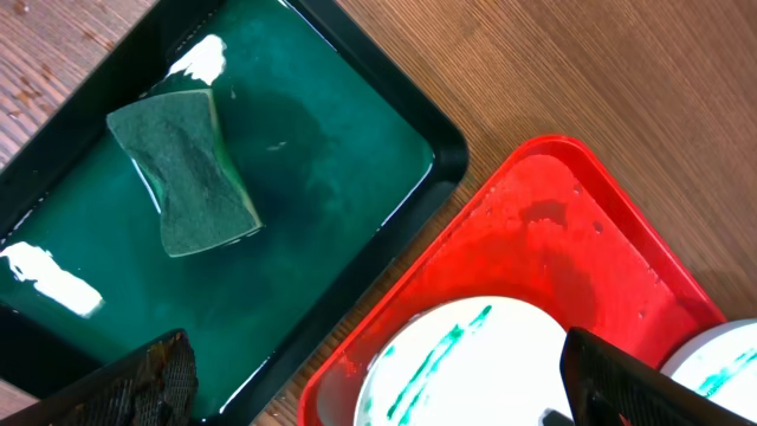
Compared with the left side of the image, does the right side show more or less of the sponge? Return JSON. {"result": "less"}
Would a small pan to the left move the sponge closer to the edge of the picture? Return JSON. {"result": "no"}
